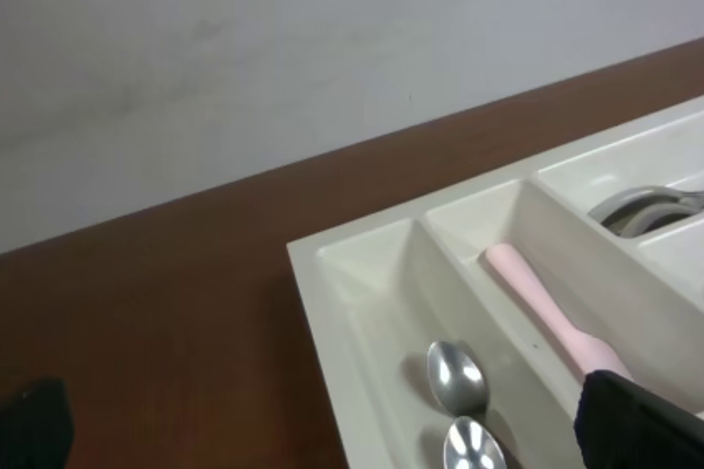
How far is the spoon @ (476, 463) from the end effector fingertips (mm)? -> 167 mm.
Quick one: is the pink handle @ (588, 352) leftward of the tool tip? -> No.
Would the hand remain short of the pink handle @ (588, 352) following a 80 mm forward move along its axis? -> Yes.
Say whether the tray @ (401, 289) is less than 500 mm from the pincer tips. -> Yes.
